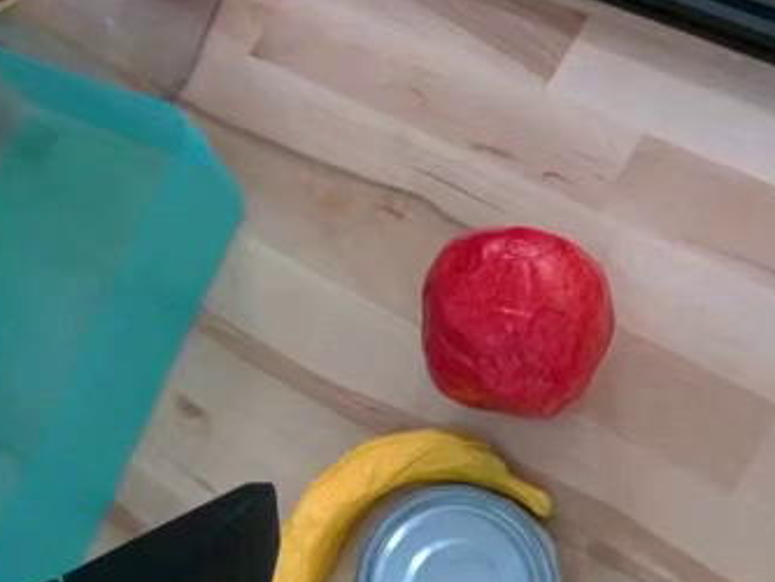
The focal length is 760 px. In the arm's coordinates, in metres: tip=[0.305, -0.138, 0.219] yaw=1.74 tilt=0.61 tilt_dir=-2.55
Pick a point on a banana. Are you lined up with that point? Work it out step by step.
Banana: at (410, 457)
Where the gripper would land, going straight down: (653, 540)
Error right in the image ~ -0.097 m
Error up in the image ~ 0.035 m
Image right, in the arm's axes = (cos(yaw), sin(yaw)) = (cos(1.74), sin(1.74)) = (-0.168, 0.986)
Image up, in the arm's axes = (-sin(yaw), cos(yaw)) = (-0.986, -0.168)
Move = error right * image right + error up * image up = -0.097 * (-0.168, 0.986) + 0.035 * (-0.986, -0.168) = (-0.018, -0.102) m
Target = tip + move = (0.305, -0.138) + (-0.018, -0.102) = (0.287, -0.240) m
Distance to move = sqrt((-0.018)**2 + (-0.102)**2) = 0.104 m
Lined up (within 0.02 m)? 0.104 >= 0.02, so no
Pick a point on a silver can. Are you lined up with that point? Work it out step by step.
Silver can: at (457, 569)
Where the gripper would land, going straight down: (653, 540)
Error right in the image ~ -0.077 m
Error up in the image ~ -0.011 m
Image right, in the arm's axes = (cos(yaw), sin(yaw)) = (cos(1.74), sin(1.74)) = (-0.168, 0.986)
Image up, in the arm's axes = (-sin(yaw), cos(yaw)) = (-0.986, -0.168)
Move = error right * image right + error up * image up = -0.077 * (-0.168, 0.986) + (-0.011) * (-0.986, -0.168) = (0.024, -0.074) m
Target = tip + move = (0.305, -0.138) + (0.024, -0.074) = (0.329, -0.212) m
Distance to move = sqrt(0.024**2 + (-0.074)**2) = 0.078 m
Lined up (within 0.02 m)? 0.078 >= 0.02, so no
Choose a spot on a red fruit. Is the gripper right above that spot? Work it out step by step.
Red fruit: at (520, 315)
Where the gripper would land, going straight down: (653, 540)
Error right in the image ~ -0.039 m
Error up in the image ~ 0.080 m
Image right, in the arm's axes = (cos(yaw), sin(yaw)) = (cos(1.74), sin(1.74)) = (-0.168, 0.986)
Image up, in the arm's axes = (-sin(yaw), cos(yaw)) = (-0.986, -0.168)
Move = error right * image right + error up * image up = -0.039 * (-0.168, 0.986) + 0.080 * (-0.986, -0.168) = (-0.072, -0.052) m
Target = tip + move = (0.305, -0.138) + (-0.072, -0.052) = (0.233, -0.190) m
Distance to move = sqrt((-0.072)**2 + (-0.052)**2) = 0.089 m
Lined up (within 0.02 m)? 0.089 >= 0.02, so no
